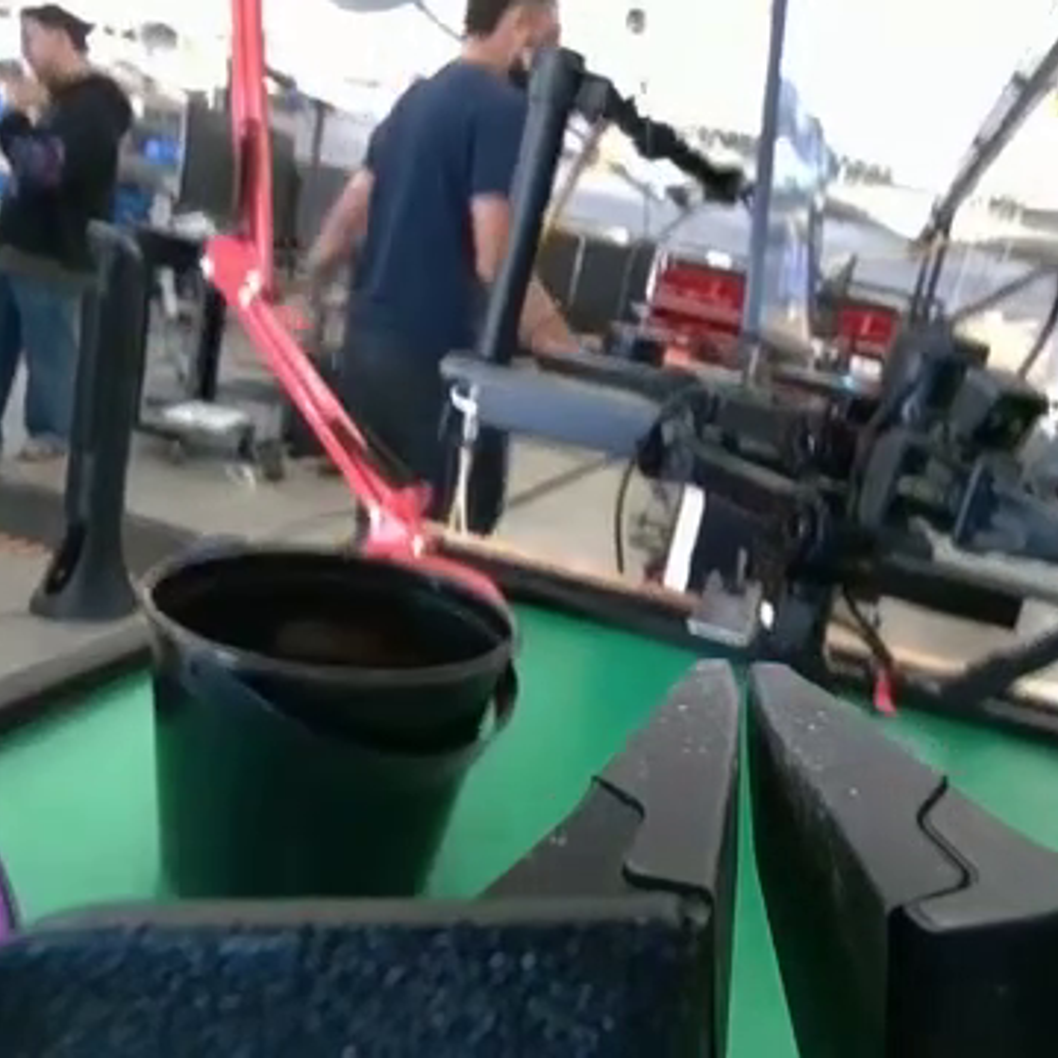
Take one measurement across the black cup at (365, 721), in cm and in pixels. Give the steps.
Actual size: about 12.7 cm
Edges: (157, 721), (506, 721)
Size in the image = 506 - 157 = 349 px
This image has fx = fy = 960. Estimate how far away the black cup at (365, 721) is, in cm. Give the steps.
Depth = focal length * actual size / size in the image = 960 * 12.7 / 349 = 34.9 cm
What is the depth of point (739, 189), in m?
1.382
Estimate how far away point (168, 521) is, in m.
3.494
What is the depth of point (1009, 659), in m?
0.750
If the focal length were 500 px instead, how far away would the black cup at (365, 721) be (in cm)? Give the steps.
Depth = focal length * actual size / size in the image = 500 * 12.7 / 349 = 18.2 cm
